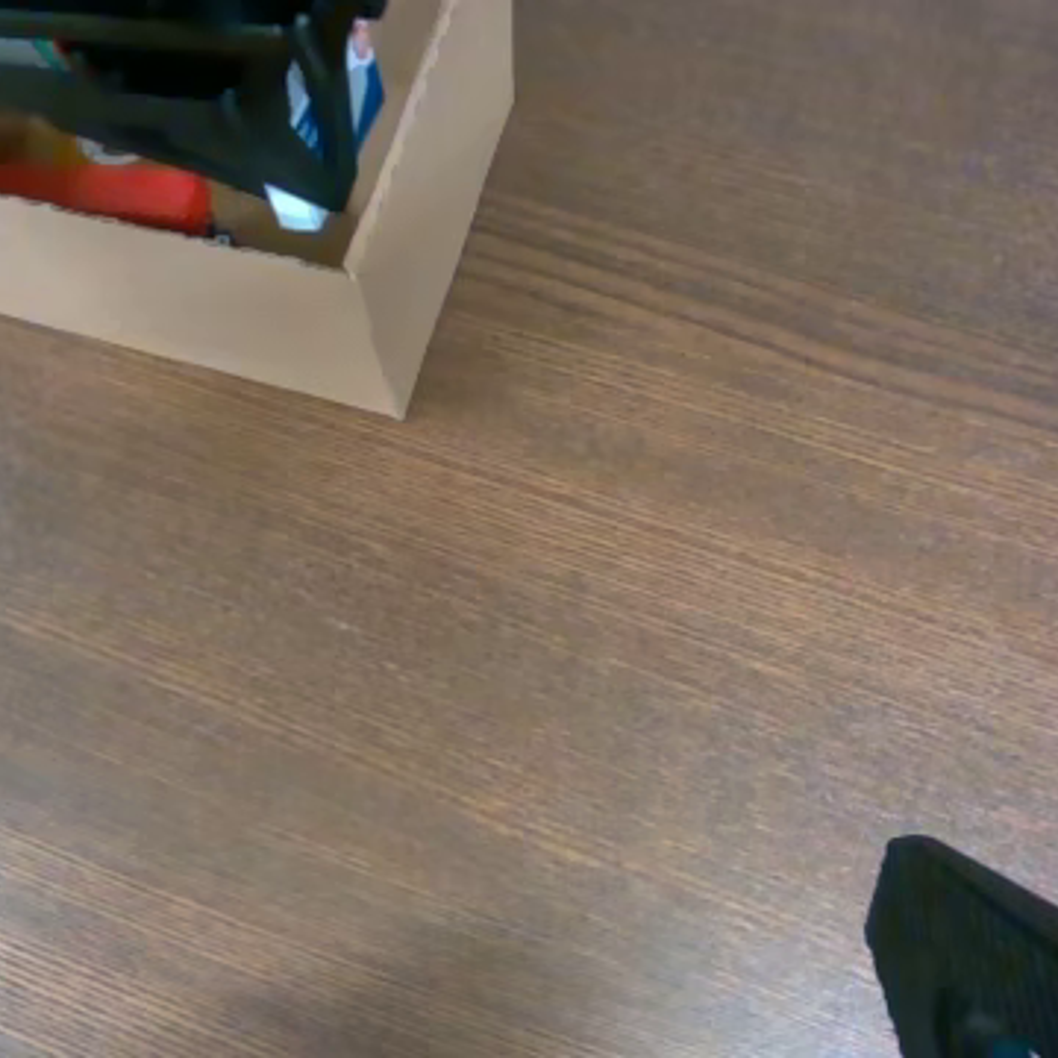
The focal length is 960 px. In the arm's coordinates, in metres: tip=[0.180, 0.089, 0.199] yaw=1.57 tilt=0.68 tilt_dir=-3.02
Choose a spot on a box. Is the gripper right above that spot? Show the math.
Box: at (289, 310)
Going straight down, the gripper lands at: (489, 804)
Gap right in the image ≈ -0.051 m
Gap up in the image ≈ 0.135 m
Image right, in the arm's axes = (cos(yaw), sin(yaw)) = (cos(1.57), sin(1.57)) = (0.001, 1.000)
Image up, in the arm's axes = (-sin(yaw), cos(yaw)) = (-1.000, 0.001)
Move = gap right × image right + gap up × image up = -0.051 × (0.001, 1.000) + 0.135 × (-1.000, 0.001) = (-0.135, -0.051) m
Target = tip + move = (0.180, 0.089) + (-0.135, -0.051) = (0.045, 0.038) m
Distance to move = √((-0.135)² + (-0.051)²) = 0.144 m
Lined up (within 0.02 m)? 0.144 ≥ 0.02, so no
